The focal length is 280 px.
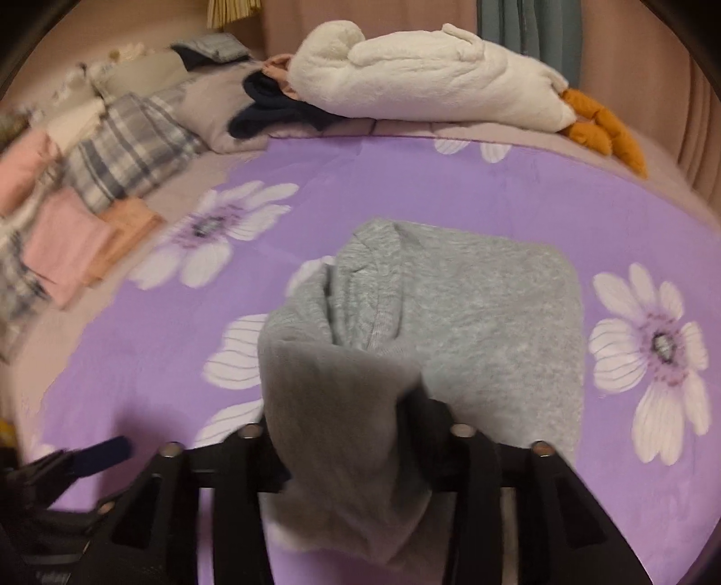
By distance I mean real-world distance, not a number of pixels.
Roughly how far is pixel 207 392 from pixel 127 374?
0.358 ft

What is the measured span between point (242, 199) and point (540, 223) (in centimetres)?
41.7

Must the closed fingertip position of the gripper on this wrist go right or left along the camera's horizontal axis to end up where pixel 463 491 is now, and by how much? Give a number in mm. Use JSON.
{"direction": "right", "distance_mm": 25}

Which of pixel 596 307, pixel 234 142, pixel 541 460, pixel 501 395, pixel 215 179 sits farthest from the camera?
pixel 234 142

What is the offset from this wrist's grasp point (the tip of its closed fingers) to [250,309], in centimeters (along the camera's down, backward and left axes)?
(-3.6, -10.6, 9.9)

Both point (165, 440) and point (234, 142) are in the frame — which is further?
point (234, 142)

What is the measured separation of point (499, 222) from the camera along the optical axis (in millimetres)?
284

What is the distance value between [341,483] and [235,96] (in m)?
0.830

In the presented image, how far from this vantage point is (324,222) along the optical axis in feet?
1.000

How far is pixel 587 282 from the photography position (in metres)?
0.220

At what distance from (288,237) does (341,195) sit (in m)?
0.101

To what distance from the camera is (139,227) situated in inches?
13.92

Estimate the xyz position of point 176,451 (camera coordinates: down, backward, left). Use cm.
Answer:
(4.4, -6.3, 5.6)

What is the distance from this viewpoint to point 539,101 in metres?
0.309

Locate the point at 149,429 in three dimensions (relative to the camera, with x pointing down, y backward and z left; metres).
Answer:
(0.099, -0.164, 0.174)

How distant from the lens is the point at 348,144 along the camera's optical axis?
1.434 ft

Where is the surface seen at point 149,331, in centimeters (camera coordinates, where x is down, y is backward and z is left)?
(2.4, -22.7, 21.8)

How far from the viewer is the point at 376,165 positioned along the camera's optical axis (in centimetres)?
38.9

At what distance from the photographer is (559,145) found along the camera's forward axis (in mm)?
308

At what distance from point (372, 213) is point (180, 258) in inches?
9.88

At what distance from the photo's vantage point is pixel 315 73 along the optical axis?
0.322 metres

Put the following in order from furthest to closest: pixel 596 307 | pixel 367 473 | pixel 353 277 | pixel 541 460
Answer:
pixel 596 307, pixel 353 277, pixel 367 473, pixel 541 460

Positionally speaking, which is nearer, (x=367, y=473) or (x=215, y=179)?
(x=367, y=473)

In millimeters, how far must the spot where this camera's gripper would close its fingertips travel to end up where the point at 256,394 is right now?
97

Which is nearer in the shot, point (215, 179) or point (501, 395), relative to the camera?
point (501, 395)

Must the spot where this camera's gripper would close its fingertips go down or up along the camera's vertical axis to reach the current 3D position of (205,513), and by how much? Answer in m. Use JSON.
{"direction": "down", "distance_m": 0.104}

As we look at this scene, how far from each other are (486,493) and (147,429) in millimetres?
242
